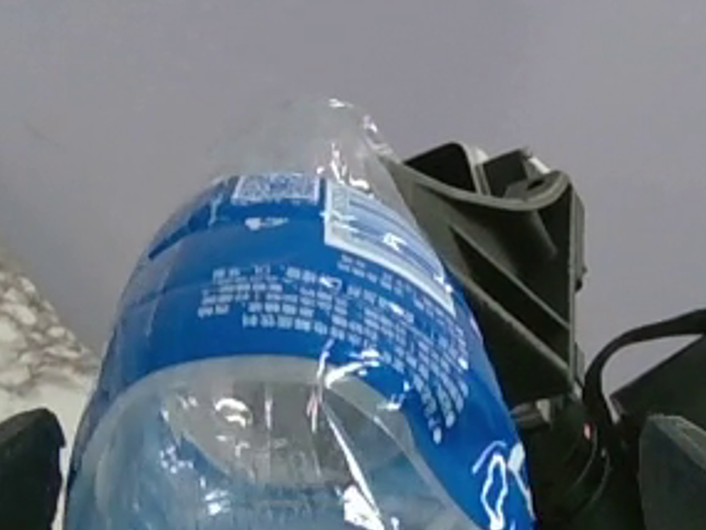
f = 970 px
Input: What depth would a depth sensor at the camera report for the point at x=419, y=362? Round it. Answer in a sentence.
Output: The point at x=419, y=362 sits about 11 centimetres away.
Input: Is the point at x=461, y=429 out past 20 centimetres from the camera?
Output: No.
Input: In terms of distance from the camera, does the point at x=563, y=211 exceed the point at x=660, y=451?
Output: Yes.
Input: Distance from the point at x=563, y=211 to the point at x=496, y=479? Round it. Answer in a sentence.
Output: It's about 21 centimetres.
Input: what is distance of the point at x=489, y=382 to the camera
Round it. Answer in a sentence.
Output: I'd say 13 centimetres.
Input: What's the camera's distance to the point at x=511, y=503? Round it. Tell me briefly.
Output: 11 centimetres.
Input: need distance the point at x=660, y=451 to the point at x=419, y=362
Round it. Tell me briefly.
Output: Around 5 centimetres.
Input: The point at x=496, y=479 is how far from the camera? Round it. Answer in a sentence.
Output: It's about 11 centimetres away.
